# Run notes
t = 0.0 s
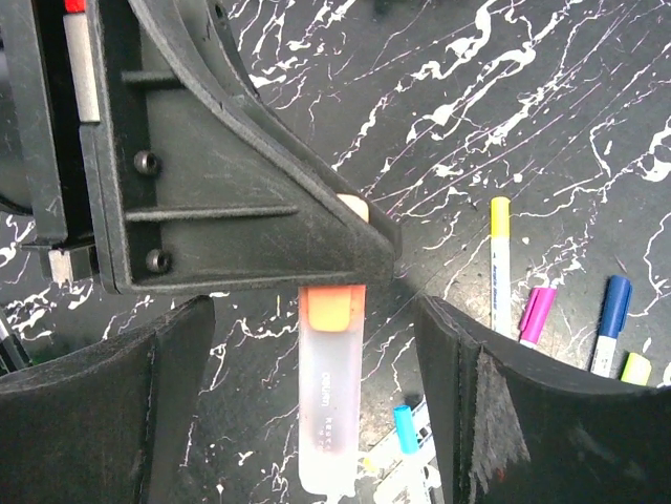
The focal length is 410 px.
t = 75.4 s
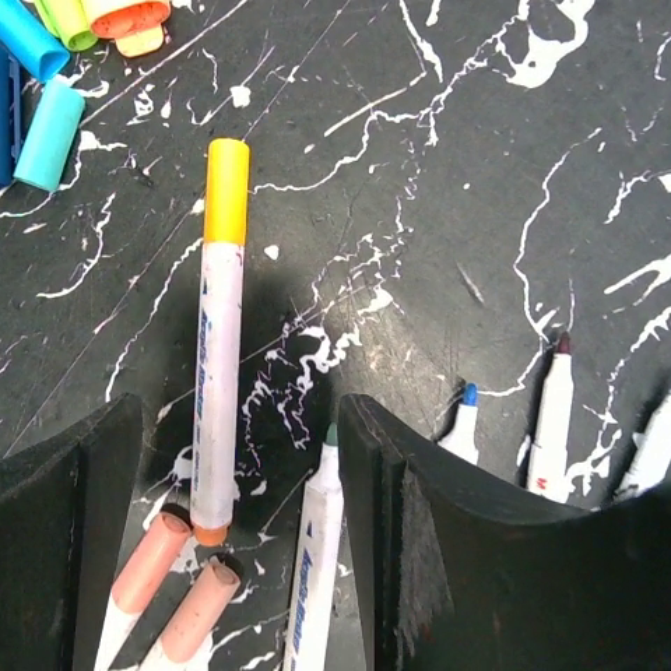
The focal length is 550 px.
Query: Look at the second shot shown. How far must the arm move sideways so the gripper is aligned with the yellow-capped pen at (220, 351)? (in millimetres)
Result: left by 6
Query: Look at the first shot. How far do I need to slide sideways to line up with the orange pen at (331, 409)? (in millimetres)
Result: right by 6
